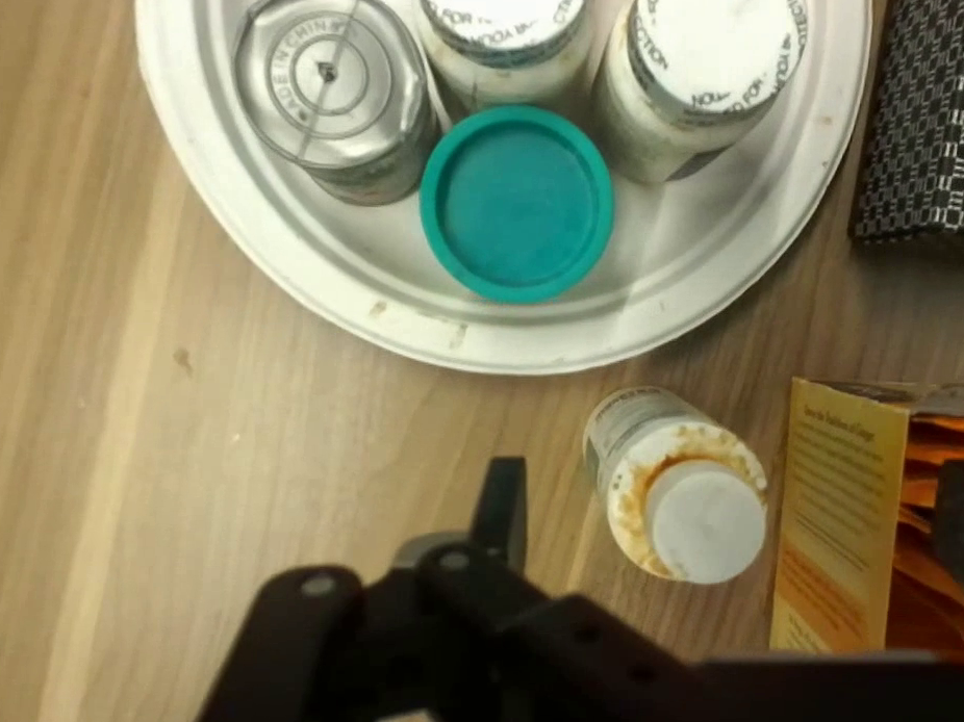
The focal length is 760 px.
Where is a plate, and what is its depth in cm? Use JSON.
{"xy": [566, 342], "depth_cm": 23.9}
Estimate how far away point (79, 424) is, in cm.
25.0
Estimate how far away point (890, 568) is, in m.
0.19
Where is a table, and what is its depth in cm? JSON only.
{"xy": [262, 520], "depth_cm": 25.8}
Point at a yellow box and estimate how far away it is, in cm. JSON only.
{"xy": [845, 510], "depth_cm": 21.7}
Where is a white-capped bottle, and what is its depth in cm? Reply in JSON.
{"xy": [676, 485], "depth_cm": 16.9}
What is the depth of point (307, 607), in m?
0.10
